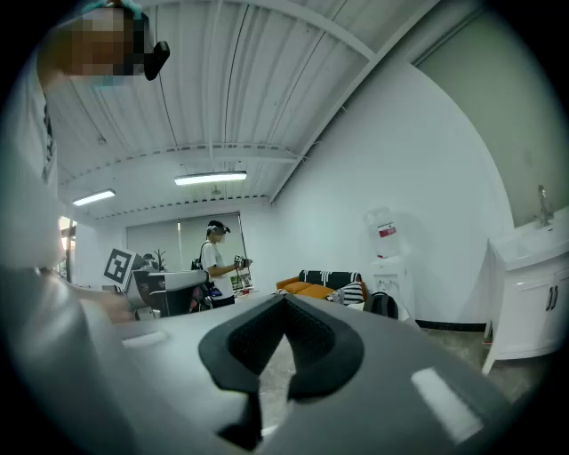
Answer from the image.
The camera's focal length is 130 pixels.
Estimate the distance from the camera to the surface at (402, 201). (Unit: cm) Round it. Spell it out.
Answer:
one hundred three centimetres
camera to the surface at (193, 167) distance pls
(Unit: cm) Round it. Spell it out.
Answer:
two hundred six centimetres
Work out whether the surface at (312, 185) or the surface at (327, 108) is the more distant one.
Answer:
the surface at (312, 185)
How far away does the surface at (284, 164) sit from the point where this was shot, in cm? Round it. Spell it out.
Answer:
two hundred seventy-four centimetres
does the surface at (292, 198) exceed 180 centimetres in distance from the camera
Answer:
yes
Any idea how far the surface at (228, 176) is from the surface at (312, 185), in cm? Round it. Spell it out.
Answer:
one hundred forty-five centimetres
